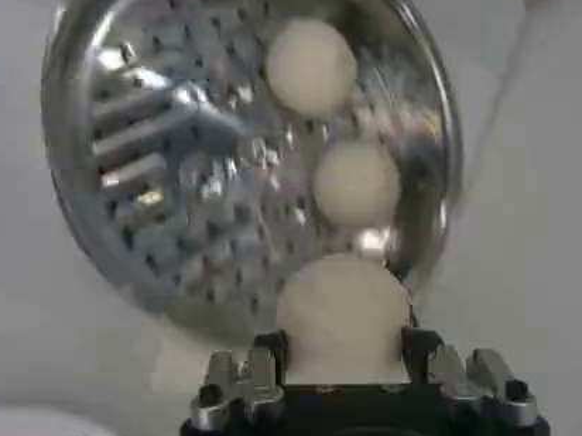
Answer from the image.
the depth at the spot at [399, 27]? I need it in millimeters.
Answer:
364 millimeters
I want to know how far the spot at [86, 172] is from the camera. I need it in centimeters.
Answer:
31.6 centimeters
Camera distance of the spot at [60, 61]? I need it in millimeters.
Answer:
265 millimeters
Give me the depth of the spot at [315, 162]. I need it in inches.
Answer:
15.4 inches
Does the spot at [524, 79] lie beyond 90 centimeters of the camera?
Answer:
no
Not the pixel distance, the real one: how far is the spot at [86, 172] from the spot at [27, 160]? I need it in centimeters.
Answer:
16.9 centimeters
